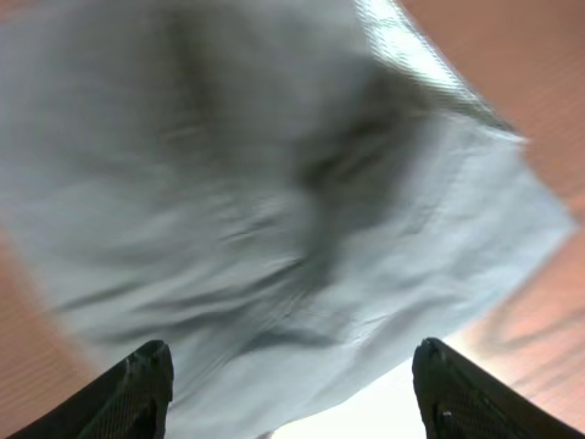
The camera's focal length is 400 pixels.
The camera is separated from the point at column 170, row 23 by 25 cm.
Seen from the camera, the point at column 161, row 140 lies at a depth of 25 cm.
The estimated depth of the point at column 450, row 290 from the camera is 26 cm.
